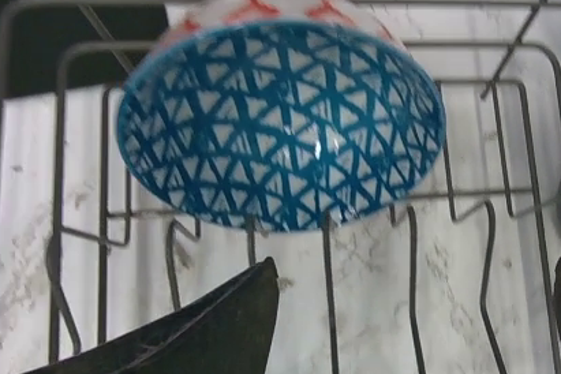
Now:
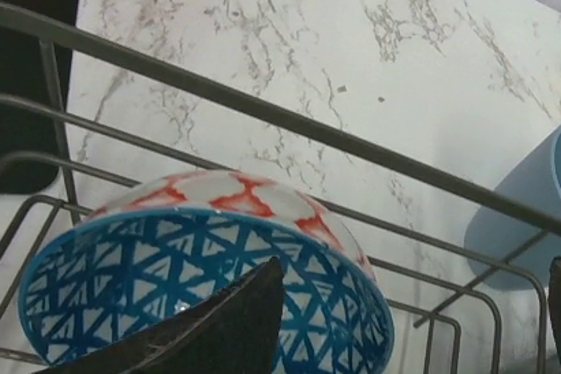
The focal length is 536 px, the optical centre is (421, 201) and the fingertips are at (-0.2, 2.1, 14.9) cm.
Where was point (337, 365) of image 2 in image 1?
[408, 144]
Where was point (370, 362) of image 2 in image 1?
[431, 129]
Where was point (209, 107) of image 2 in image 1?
out of view
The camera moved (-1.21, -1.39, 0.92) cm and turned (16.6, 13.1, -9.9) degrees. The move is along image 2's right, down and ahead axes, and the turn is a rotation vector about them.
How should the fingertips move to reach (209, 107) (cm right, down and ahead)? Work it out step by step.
Match in image 1: out of view, so can't triangulate
Depth by eye ≈ 29.8 cm
Right of the camera = (x - centre x) × depth / focal length = (209 - 421) × 29.8 / 536 = -11.8 cm
Down from the camera = (y - centre y) × depth / focal length = (107 - 201) × 29.8 / 536 = -5.2 cm
Offset = (right, down, depth) - fingertips = (-11.8, -5.2, 29.8) - (-0.2, 2.1, 14.9) = (-11.6, -7.3, 14.9) cm
Between the fingers? no
